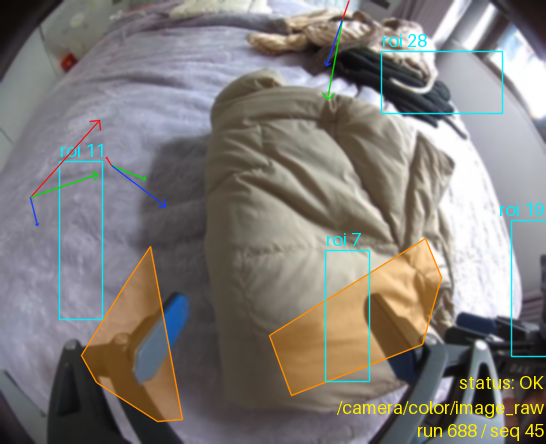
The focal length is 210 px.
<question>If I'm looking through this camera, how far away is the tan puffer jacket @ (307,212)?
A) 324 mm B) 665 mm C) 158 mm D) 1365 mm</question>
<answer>C)</answer>
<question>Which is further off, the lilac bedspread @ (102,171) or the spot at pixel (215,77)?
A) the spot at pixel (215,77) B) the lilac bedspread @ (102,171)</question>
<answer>A)</answer>
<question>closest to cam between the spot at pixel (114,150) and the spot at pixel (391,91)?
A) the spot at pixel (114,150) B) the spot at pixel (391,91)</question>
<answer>A)</answer>
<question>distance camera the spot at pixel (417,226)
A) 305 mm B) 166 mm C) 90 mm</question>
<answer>B)</answer>
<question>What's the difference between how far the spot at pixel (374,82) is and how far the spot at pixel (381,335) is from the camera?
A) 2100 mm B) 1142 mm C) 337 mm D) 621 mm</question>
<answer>C)</answer>
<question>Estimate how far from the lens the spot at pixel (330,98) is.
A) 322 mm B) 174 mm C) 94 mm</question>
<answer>B)</answer>
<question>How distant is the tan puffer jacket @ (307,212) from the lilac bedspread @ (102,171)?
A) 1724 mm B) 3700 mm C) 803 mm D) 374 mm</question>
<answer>D)</answer>
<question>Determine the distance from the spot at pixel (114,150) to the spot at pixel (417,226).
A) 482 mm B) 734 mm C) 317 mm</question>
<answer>A)</answer>
